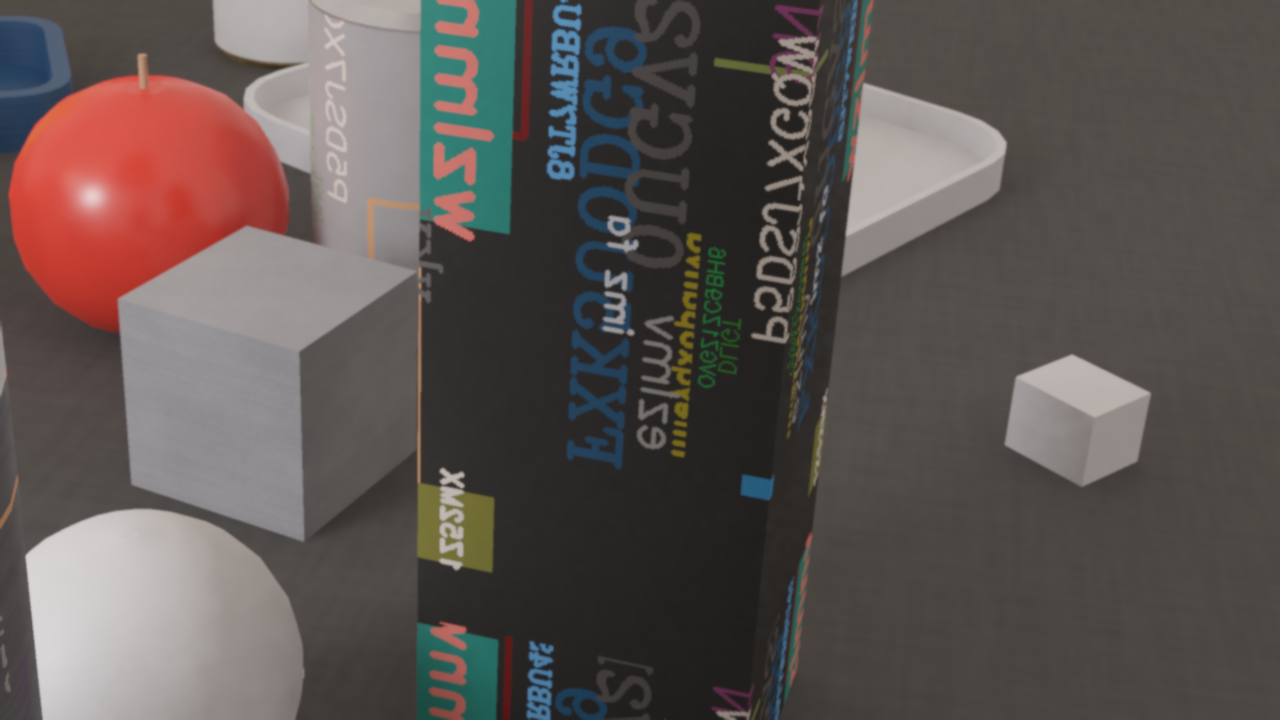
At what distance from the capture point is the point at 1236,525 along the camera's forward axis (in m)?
0.546

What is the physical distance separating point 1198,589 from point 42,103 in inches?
18.08

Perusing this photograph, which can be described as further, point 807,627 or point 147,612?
point 807,627

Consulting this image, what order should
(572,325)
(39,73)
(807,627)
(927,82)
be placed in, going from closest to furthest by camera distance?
(572,325) < (807,627) < (39,73) < (927,82)

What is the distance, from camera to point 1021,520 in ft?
1.778

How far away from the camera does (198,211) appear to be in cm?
56.9

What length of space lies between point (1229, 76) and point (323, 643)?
587 mm

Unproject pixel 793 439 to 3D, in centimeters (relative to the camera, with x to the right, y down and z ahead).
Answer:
(3.1, 1.6, 39.5)

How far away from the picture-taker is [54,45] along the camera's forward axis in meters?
0.781

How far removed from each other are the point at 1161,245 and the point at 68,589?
46.5 centimetres

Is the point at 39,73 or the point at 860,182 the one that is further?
the point at 39,73

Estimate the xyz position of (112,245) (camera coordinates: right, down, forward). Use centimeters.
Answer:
(-15.3, -3.3, 56.5)

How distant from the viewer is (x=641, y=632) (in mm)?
399

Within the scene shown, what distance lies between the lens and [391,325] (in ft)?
1.726

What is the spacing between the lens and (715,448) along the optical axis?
1.231ft

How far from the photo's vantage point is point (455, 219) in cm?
36.9

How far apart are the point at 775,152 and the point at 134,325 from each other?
0.743 feet
